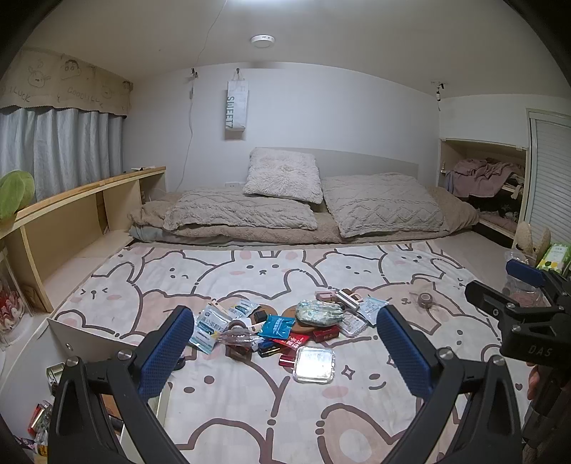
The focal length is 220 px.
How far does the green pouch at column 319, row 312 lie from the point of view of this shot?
Approx. 45.5 cm

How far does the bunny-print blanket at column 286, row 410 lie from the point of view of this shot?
Approx. 28.0 cm

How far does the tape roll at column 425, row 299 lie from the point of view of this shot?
Approx. 51.9 cm

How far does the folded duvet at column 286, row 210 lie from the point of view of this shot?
Approx. 97.1 cm

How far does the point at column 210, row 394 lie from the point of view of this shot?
Approx. 29.8 cm

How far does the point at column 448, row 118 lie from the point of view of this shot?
Approx. 107.6 cm

